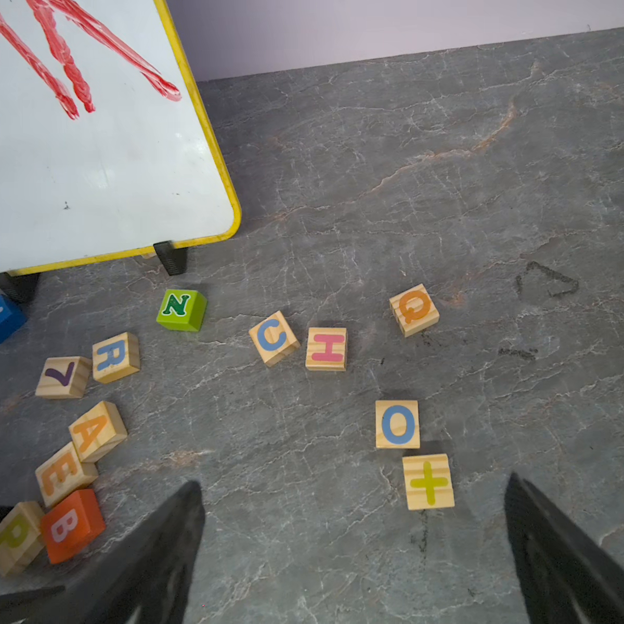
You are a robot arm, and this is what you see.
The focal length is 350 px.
Q1. How far ahead along the tool axis is the block at <75, 523> from the TCP?
[A] 3.4 inches
[B] 7.2 inches
A1. [A]

Q2. Where does the block at <75, 523> lie vertically with respect to the gripper's line of approach, according to the wrist camera?
[A] up: 5.6 inches
[B] down: 5.6 inches
A2. [B]

Q3. The gripper must shift which way to line up with the block at <75, 523>, left or right?
[A] right
[B] left
A3. [B]

